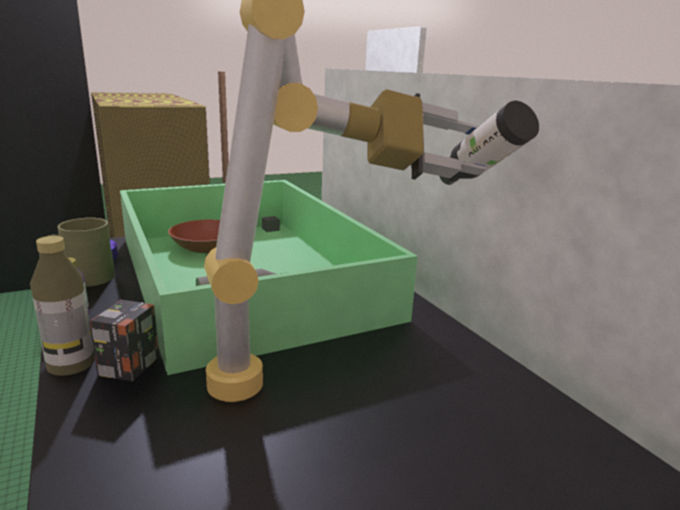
The camera sees the mug @ 88,248 at a depth of 0.916 m.
The Euclidean distance from the bottle @ 495,138 to the box @ 124,339 measures 0.535 m.
The z-distance from the camera to the block @ 270,223 is 1.268 m.
The 3D distance between point 320,104 and the block @ 270,223 comes to 0.708 m.
The actual distance between the mug @ 88,248 and point 45,247 is close to 0.305 m.
A string stretched from point 64,320 to point 238,270 would measure 0.260 m.
